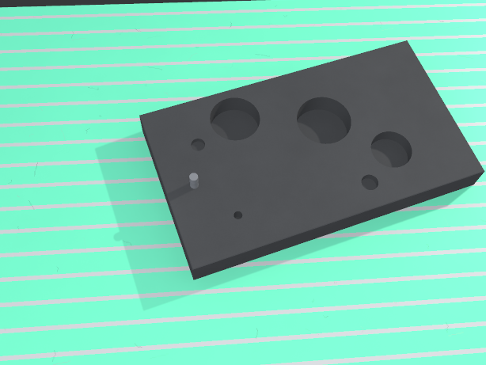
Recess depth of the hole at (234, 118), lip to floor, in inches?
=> 0.7
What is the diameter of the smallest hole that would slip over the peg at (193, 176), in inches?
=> 0.2
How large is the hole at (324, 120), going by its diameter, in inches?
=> 1.6
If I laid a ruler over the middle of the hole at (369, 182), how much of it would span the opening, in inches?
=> 0.5
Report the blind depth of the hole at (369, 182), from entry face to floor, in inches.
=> 0.2
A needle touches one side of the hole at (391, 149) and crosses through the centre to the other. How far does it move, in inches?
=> 1.2
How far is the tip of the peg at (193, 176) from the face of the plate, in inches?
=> 0.5
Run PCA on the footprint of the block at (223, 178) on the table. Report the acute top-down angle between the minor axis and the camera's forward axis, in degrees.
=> 20
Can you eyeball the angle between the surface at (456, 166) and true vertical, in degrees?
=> 90
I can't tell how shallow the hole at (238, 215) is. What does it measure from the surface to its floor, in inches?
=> 0.4
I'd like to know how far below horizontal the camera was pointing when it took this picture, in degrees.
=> 64
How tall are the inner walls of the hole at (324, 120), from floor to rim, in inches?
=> 0.7
